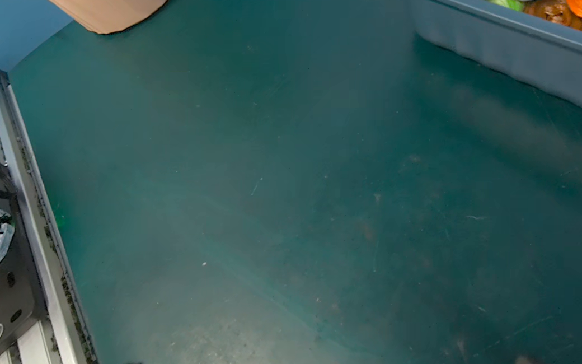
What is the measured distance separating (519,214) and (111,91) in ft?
1.37

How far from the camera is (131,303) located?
297 mm

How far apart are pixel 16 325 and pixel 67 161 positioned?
15.7 centimetres

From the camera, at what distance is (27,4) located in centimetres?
52.7

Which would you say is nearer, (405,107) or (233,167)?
(405,107)

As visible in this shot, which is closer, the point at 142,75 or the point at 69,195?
the point at 69,195

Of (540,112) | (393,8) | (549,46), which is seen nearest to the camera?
(549,46)

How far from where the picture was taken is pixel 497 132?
0.26 metres

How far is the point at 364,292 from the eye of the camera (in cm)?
24.1

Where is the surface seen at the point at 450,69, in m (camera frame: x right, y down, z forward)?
(0.129, -0.085, 0.297)

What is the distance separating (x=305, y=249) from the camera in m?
0.27

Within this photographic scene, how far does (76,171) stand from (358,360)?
32.6 cm

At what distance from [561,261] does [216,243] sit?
9.07 inches

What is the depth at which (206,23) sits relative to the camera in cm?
43.8

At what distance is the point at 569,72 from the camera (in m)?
0.22

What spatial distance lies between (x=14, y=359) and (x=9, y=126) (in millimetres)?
275

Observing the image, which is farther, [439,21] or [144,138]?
[144,138]

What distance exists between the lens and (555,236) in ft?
0.71

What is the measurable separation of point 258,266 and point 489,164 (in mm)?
175

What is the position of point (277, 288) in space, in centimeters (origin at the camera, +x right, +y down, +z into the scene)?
(-0.8, 6.9, 26.2)

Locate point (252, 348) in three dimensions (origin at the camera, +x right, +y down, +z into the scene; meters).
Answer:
(-0.024, 0.101, 0.250)

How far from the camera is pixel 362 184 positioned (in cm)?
27.7

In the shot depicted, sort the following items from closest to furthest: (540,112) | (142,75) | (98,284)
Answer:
1. (540,112)
2. (98,284)
3. (142,75)
